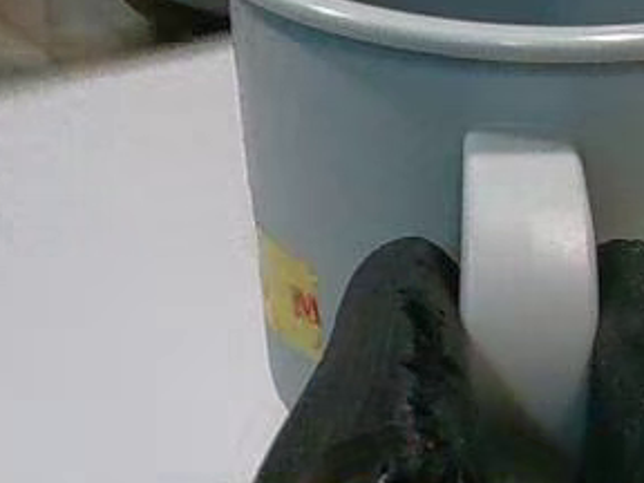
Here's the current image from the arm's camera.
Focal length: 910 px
Between the spot at (522, 146) and the spot at (622, 399), which is further from where the shot was taken? Answer in JSON.

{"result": "spot at (522, 146)"}

Find a mug. Give the pixel, then the depth in cm. Answer in JSON.

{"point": [508, 133], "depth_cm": 9.2}

If I'm looking through this camera, how far away is the spot at (642, 262)? Use cm. Answer in JSON.

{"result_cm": 8.2}

